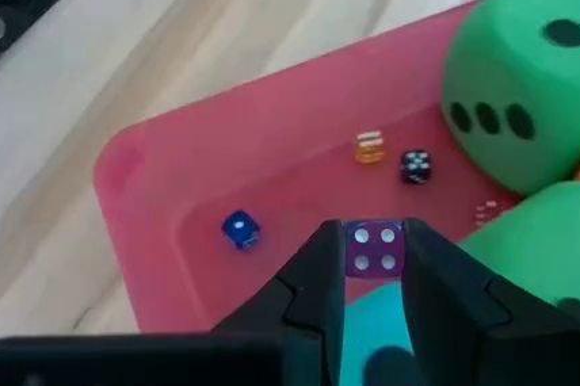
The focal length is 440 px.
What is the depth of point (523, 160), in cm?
19.6
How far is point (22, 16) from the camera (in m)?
0.260
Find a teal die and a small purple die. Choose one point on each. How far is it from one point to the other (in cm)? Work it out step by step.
Teal die: at (367, 369), depth ≈ 11.9 cm
Small purple die: at (377, 249), depth ≈ 10.0 cm
Difference across the image ≈ 3.6 cm
Depth difference = 11.9 - 10.0 = 1.9 cm
Total distance = sqrt(difference across the image^2 + depth difference^2) = sqrt(3.6^2 + 1.9^2) = 4.1 cm
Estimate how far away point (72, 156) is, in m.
0.228
